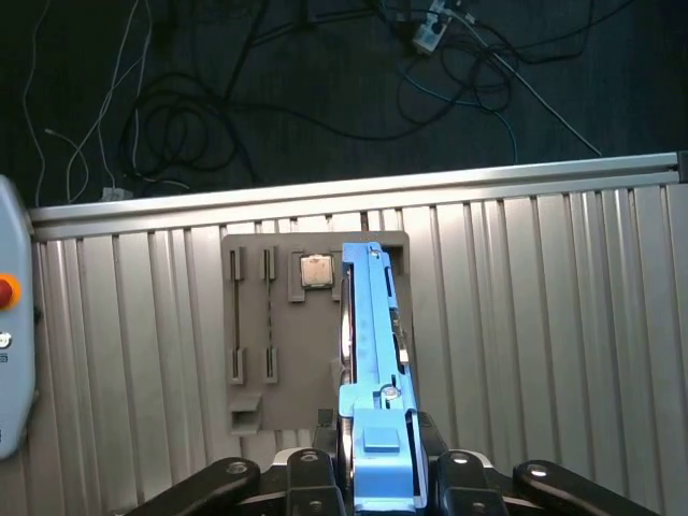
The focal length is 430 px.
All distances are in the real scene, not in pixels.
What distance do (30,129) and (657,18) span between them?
6.631 ft

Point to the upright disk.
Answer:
(346,328)

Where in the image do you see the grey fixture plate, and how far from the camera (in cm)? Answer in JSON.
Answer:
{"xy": [264, 375], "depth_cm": 45.2}

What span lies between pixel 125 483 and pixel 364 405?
469 mm

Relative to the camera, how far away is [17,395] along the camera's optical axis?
17.12 inches

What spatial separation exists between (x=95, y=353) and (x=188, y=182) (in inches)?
36.25

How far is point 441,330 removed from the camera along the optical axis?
0.49 metres

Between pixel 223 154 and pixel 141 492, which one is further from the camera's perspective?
pixel 223 154

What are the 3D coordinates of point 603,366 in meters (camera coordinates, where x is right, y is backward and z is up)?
(0.304, -0.492, -0.120)

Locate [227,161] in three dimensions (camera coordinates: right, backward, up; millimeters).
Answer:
(-358, -1305, 312)

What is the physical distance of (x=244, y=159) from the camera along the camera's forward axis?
130.6 cm

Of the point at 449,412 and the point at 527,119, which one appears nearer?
the point at 449,412

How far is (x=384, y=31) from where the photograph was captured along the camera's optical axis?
132.0 centimetres

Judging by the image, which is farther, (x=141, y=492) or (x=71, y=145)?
(x=71, y=145)

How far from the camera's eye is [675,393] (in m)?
0.49

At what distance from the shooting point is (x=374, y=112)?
1.32 m

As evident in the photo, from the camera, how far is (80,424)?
47.1 centimetres

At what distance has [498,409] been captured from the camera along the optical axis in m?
0.49

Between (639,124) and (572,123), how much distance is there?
8.88 inches
